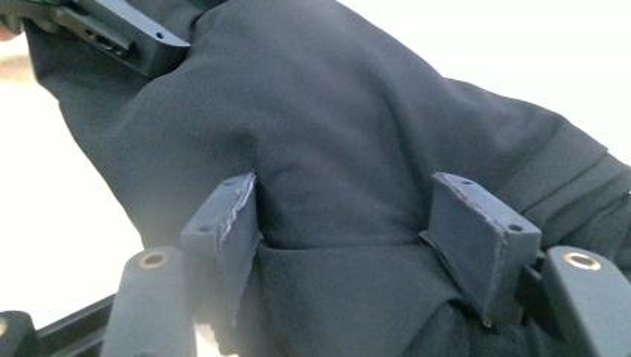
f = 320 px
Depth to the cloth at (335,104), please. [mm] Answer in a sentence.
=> From the viewpoint of this photo, the cloth at (335,104) is 119 mm away.
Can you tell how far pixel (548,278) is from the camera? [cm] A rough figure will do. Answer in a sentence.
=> The camera is separated from pixel (548,278) by 6 cm.
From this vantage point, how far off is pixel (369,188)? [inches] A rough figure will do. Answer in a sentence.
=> Seen from the camera, pixel (369,188) lies at a depth of 4 in.
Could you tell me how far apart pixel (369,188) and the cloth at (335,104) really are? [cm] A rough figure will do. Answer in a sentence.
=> Between pixel (369,188) and the cloth at (335,104), the distance is 3 cm.
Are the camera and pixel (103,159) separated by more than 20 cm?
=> No.
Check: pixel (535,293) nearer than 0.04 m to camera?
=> No.
